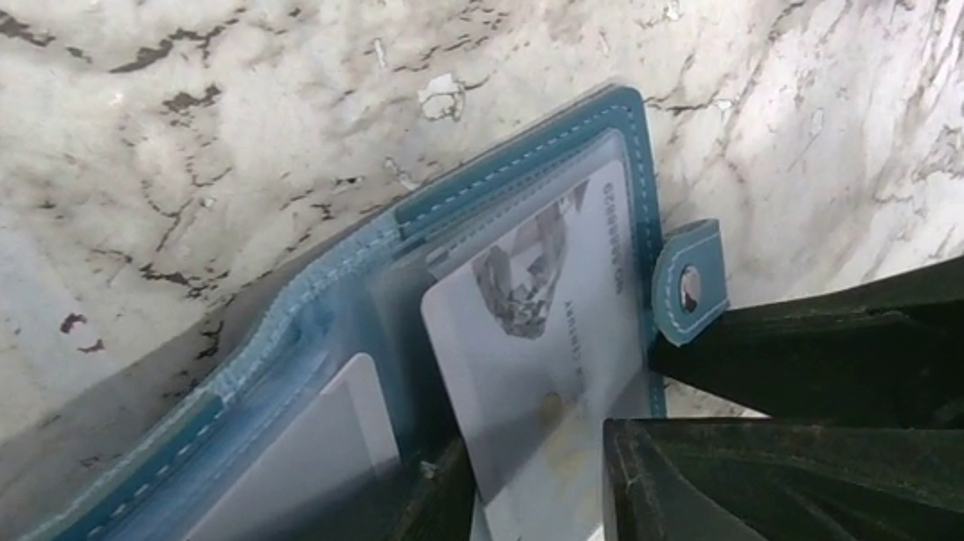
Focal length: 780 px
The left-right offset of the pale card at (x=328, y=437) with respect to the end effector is 27 mm to the left.
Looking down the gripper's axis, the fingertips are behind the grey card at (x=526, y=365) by 5 mm.
